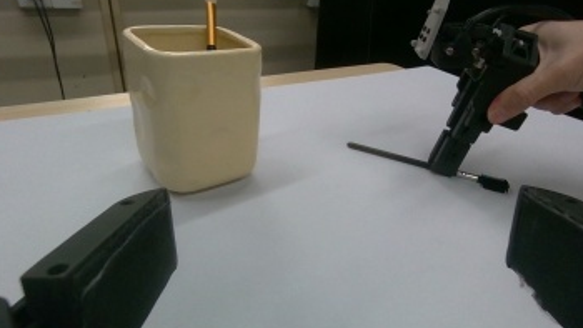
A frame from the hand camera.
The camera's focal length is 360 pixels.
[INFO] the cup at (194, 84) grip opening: 91 mm
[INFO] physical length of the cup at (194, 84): 135 mm
